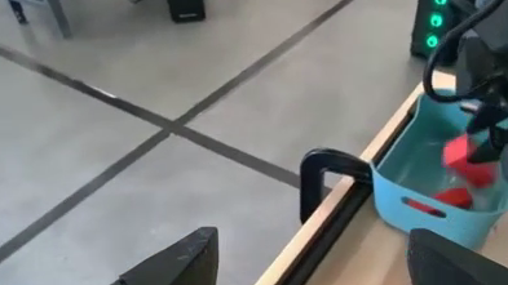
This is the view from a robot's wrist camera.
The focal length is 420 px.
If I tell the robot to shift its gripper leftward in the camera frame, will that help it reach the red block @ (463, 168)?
no
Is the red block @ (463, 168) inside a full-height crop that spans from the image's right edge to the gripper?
yes
